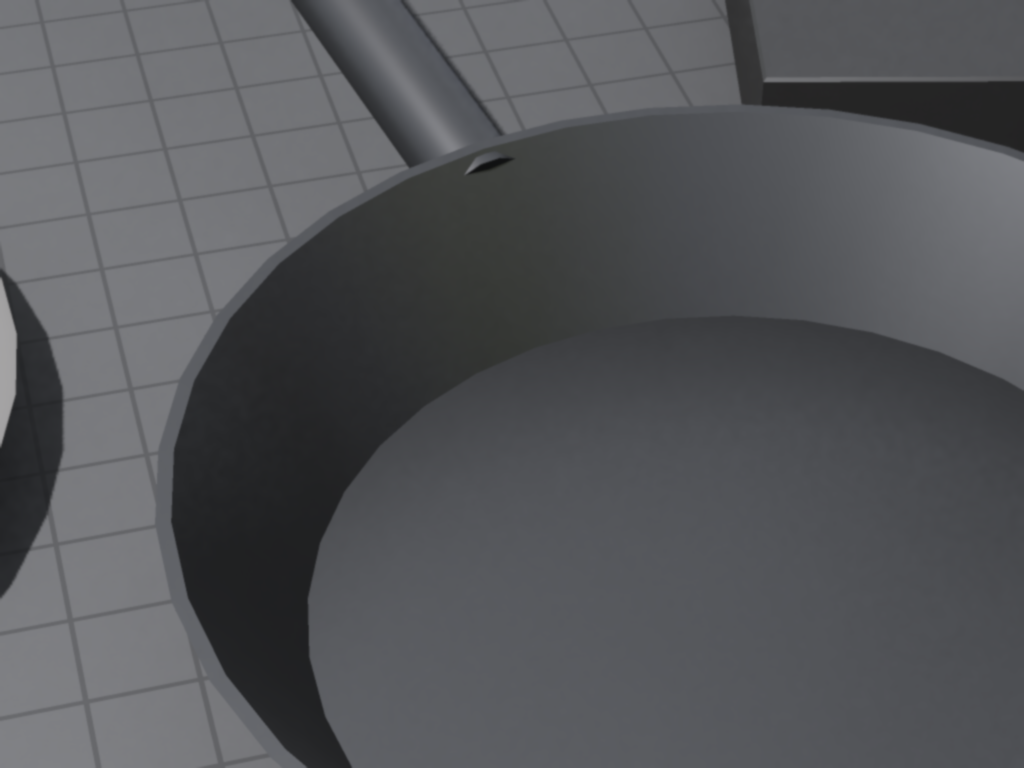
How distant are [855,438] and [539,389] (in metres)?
0.07

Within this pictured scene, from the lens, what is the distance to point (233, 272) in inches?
22.76

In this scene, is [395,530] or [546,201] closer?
[395,530]

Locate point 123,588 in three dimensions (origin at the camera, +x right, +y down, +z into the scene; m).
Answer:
(-0.081, 0.042, 0.497)

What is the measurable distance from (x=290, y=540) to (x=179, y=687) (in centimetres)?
3.8

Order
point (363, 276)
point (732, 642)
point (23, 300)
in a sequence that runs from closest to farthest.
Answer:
point (732, 642) → point (363, 276) → point (23, 300)

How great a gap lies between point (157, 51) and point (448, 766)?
0.27m

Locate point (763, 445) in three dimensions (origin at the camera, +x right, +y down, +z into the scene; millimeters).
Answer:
(55, 14, 526)

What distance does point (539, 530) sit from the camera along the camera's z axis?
506 mm

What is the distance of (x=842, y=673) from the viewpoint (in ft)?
1.56

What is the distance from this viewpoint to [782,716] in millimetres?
467

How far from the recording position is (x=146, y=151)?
61.6cm

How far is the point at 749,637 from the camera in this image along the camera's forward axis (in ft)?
1.58

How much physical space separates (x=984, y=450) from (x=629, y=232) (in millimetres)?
95

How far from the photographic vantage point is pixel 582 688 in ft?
1.55

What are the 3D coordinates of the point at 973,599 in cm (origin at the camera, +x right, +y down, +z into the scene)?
(9.5, 4.4, 49.1)

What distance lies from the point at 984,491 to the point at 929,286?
0.188 feet

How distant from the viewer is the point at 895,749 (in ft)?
1.51

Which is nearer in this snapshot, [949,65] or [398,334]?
[398,334]

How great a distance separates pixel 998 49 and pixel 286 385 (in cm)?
20.9

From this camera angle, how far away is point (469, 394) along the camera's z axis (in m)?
0.54

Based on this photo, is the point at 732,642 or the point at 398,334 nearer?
the point at 732,642

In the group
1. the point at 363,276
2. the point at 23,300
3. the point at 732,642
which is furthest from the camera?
the point at 23,300
